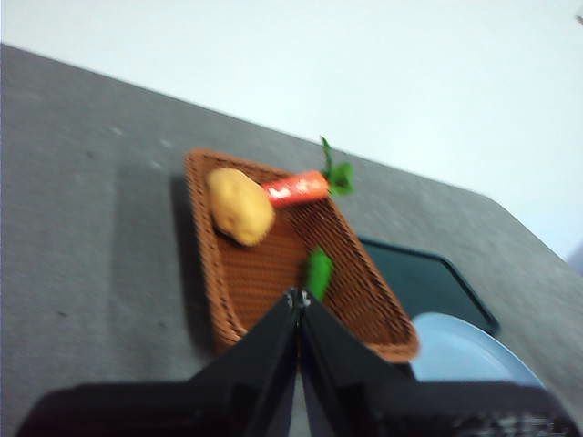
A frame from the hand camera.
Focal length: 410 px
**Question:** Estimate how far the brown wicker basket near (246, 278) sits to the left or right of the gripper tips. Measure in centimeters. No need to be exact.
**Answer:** Left: 5 cm

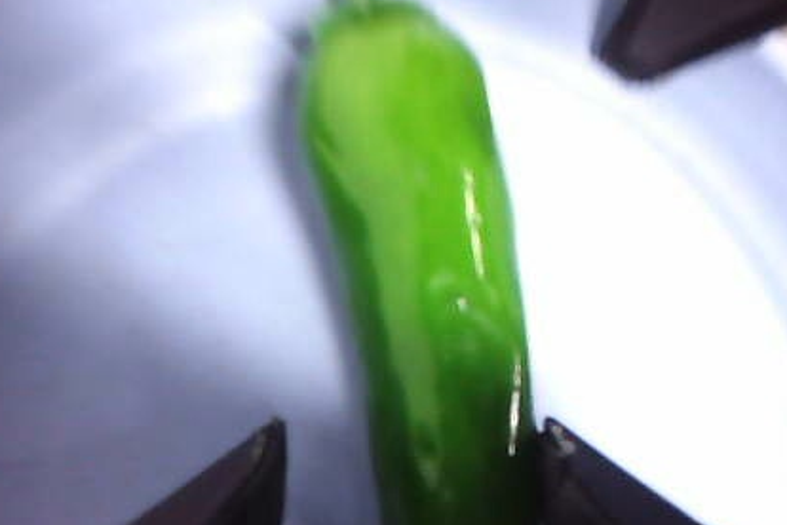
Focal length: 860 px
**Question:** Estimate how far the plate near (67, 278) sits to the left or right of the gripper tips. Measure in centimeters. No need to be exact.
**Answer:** Left: 7 cm

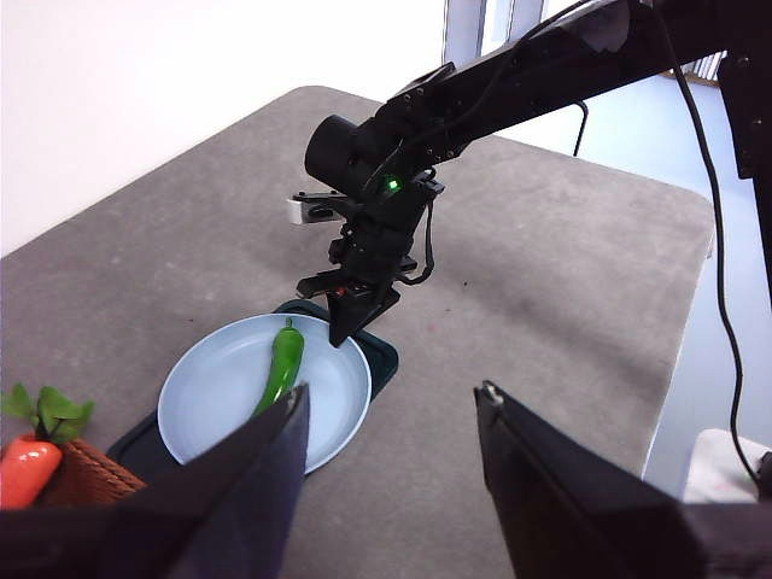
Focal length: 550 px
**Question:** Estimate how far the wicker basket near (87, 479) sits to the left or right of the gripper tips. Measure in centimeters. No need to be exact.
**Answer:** Left: 25 cm

